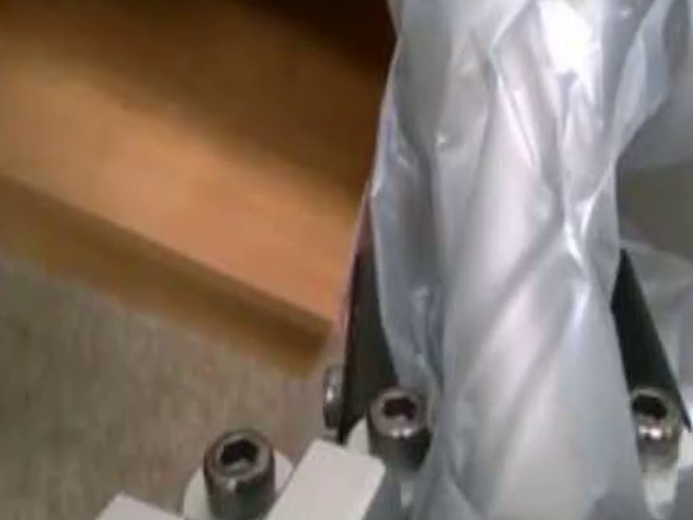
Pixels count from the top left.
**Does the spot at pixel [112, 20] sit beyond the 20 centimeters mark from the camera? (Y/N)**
Y

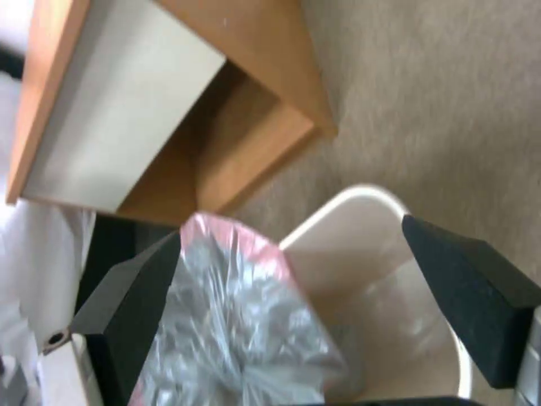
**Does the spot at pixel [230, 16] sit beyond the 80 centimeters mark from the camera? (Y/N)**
N

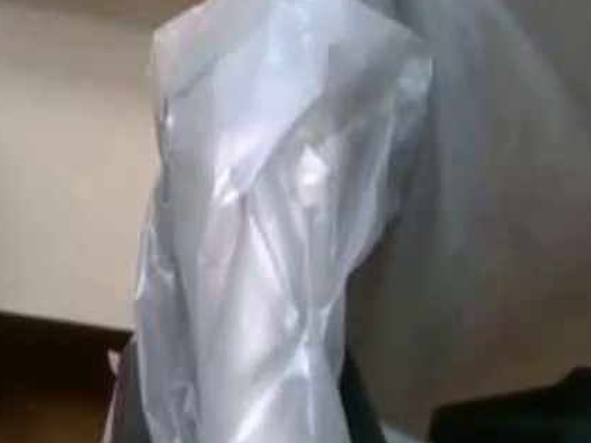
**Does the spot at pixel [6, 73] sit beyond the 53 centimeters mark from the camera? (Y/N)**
N

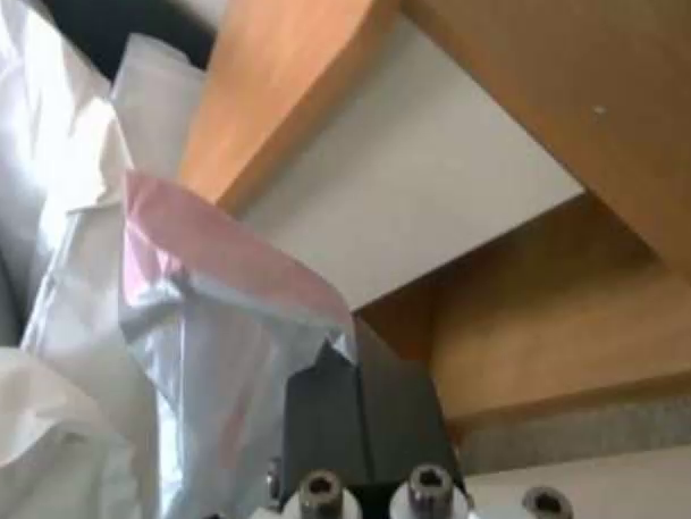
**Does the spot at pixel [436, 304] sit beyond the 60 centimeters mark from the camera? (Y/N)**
Y

